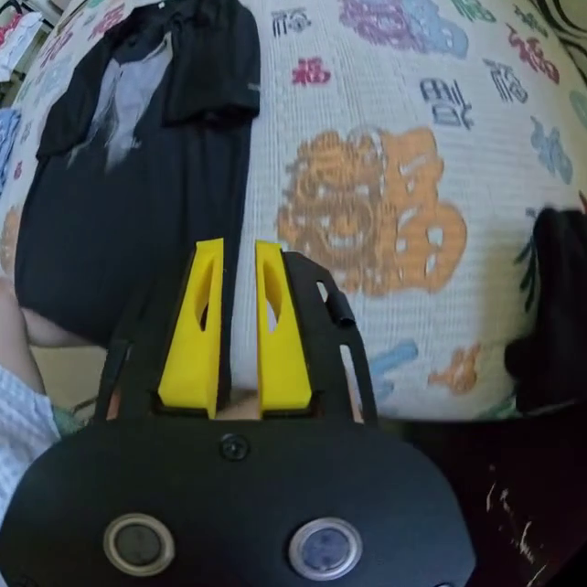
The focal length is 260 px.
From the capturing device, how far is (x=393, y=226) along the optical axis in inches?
8.41

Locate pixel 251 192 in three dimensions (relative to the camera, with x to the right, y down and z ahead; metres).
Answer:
(-0.038, -0.096, 0.228)

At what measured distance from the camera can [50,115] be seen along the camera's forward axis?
0.25 metres

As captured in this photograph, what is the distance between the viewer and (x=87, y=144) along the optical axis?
25.3 cm

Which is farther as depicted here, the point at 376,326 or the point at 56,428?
the point at 56,428

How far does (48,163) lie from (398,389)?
602 mm

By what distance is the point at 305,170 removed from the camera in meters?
0.22

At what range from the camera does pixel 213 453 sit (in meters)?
0.05

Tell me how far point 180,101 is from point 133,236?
170mm

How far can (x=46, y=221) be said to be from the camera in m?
0.27

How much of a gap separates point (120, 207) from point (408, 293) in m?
0.32

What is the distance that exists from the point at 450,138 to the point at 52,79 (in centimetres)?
82.5

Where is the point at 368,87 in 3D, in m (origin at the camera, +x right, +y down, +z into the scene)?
(0.088, -0.203, 0.206)

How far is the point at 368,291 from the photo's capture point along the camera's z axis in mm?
219

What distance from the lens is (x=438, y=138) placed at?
203 mm

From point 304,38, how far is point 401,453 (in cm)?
36.4

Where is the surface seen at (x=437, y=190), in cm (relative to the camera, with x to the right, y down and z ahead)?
(13.6, -8.6, 20.7)

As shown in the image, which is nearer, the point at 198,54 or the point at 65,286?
the point at 198,54

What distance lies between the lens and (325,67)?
20.9cm

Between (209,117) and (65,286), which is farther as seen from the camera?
(65,286)

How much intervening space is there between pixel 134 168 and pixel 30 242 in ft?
0.88
